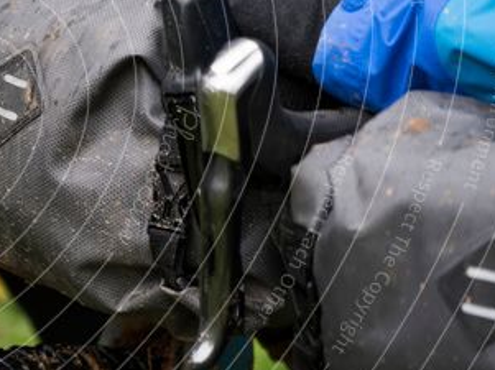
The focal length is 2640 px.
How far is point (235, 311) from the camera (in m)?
1.432
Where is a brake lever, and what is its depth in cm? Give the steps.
Location: (222, 189)
Edges: (206, 367), (239, 38)
Size in pixels = sqrt((239 - 206)^2 + (367 - 38)^2) = 331 px
True size: about 17.3 cm
Distance = focal length * true size / size in pixels = 2640 * 17.3 / 331 = 138.0 cm
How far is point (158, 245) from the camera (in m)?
1.428
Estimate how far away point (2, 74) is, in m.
1.474
